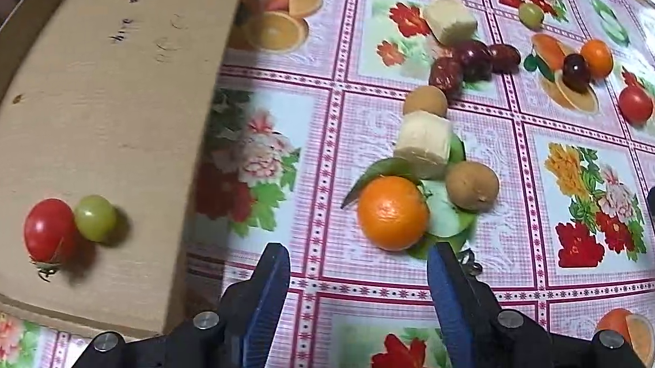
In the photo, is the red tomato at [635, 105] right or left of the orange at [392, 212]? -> right
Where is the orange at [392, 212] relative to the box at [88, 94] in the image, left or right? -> right
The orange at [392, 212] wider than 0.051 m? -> no
